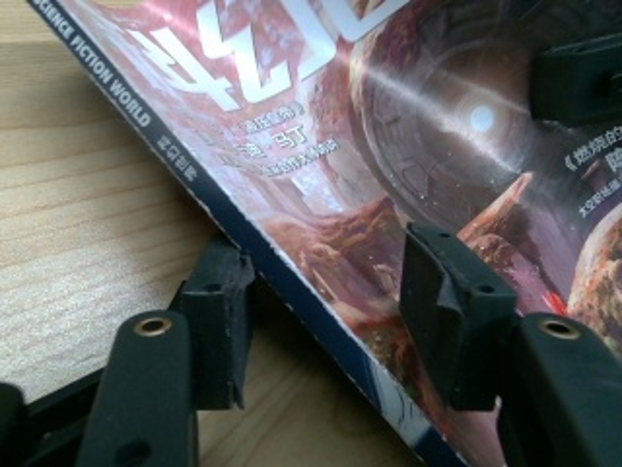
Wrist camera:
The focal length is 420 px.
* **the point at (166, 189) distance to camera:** 0.12 m
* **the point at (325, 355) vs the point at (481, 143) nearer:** The point at (325, 355)
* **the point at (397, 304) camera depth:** 0.10 m
